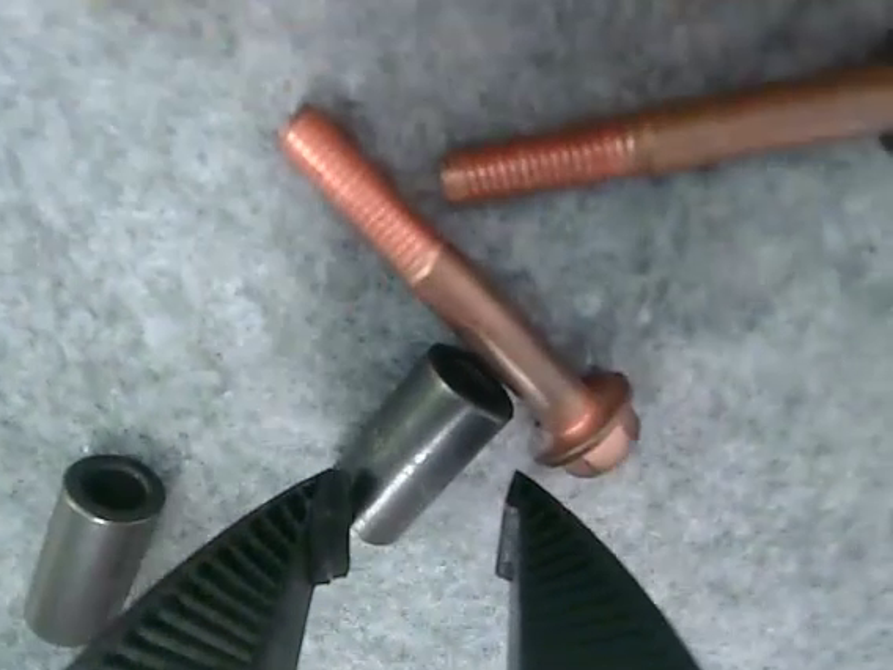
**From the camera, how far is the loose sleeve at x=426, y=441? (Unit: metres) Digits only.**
0.110

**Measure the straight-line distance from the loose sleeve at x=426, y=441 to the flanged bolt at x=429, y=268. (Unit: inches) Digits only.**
1.1

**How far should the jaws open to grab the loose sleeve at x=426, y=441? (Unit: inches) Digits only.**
0.6

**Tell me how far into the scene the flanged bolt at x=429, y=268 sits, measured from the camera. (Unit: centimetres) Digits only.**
10.9

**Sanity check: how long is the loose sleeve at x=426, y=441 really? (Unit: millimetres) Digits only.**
32

